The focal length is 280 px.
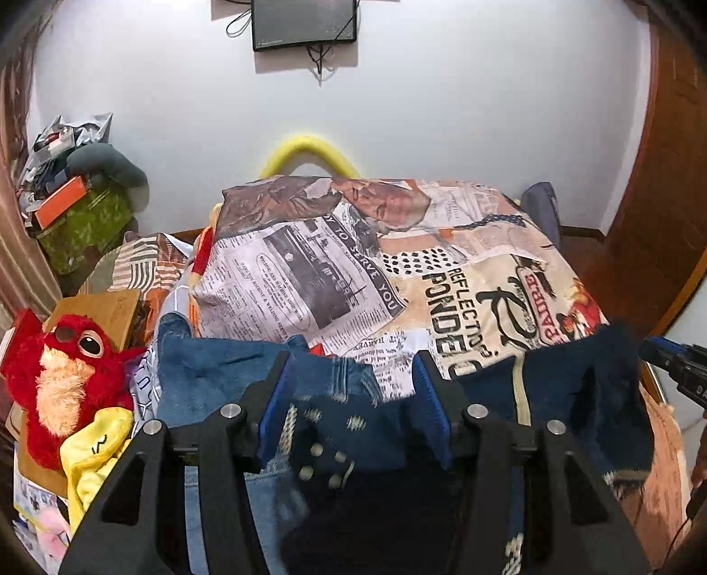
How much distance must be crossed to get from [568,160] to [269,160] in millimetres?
1632

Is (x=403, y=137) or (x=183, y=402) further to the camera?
(x=403, y=137)

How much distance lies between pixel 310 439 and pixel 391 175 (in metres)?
1.249

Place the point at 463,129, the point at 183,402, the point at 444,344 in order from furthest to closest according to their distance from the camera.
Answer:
the point at 463,129 > the point at 444,344 > the point at 183,402

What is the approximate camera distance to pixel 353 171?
3.858 feet

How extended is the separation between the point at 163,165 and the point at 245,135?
46.3cm

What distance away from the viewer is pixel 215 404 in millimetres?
211

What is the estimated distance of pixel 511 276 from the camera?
0.398 meters

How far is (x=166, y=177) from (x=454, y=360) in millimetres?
1454

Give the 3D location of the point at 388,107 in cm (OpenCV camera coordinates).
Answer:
(14.9, -76.1, 99.1)

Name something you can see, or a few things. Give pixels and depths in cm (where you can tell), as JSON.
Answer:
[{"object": "yellow cloth", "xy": [96, 453]}, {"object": "newspaper-print cover", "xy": [399, 268], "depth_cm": 46.8}, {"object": "red plush toy", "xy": [60, 381]}]

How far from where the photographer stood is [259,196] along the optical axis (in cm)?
44.3

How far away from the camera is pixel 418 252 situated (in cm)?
47.7

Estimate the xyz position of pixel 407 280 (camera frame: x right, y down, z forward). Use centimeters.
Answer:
(9.0, -1.1, 45.6)

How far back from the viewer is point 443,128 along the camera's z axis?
1.058 m

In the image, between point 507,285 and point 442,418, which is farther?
point 507,285

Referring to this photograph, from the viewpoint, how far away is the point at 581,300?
41.1cm

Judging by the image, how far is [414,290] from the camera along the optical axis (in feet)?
1.452
